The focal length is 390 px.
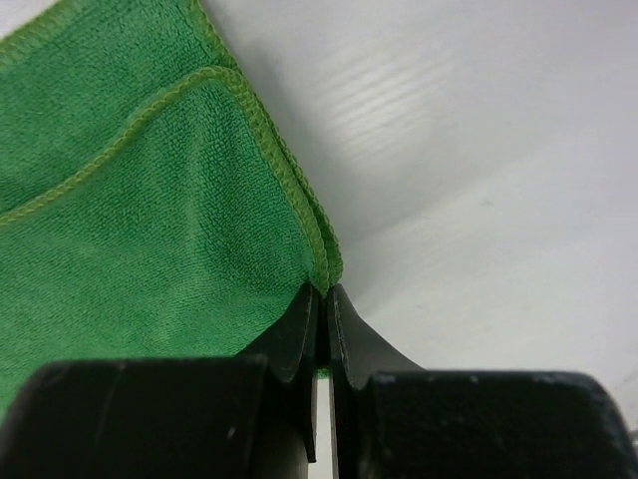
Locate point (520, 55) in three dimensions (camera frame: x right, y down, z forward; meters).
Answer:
(0.066, -0.065, 0.132)

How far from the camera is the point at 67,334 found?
17.4 cm

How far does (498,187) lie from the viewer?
0.159m

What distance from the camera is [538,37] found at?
0.425 feet

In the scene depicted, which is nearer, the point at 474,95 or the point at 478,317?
the point at 474,95

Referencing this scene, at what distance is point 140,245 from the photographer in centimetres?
15.3

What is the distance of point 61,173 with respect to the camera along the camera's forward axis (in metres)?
0.135

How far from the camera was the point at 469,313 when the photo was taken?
0.197m

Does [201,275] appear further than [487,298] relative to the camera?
No

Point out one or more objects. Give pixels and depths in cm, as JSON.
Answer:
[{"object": "green towel", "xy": [150, 200], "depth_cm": 14.3}]

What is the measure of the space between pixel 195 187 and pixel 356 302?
0.291 feet

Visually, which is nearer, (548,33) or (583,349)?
(548,33)

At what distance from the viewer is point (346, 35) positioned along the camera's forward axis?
0.122 m

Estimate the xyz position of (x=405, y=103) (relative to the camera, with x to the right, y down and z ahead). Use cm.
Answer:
(2.7, -5.0, 13.6)

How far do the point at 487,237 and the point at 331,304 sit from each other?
0.294 ft

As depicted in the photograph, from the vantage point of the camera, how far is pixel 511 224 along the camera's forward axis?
170 millimetres

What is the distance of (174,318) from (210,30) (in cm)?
11.6

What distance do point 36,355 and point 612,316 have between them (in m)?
0.295
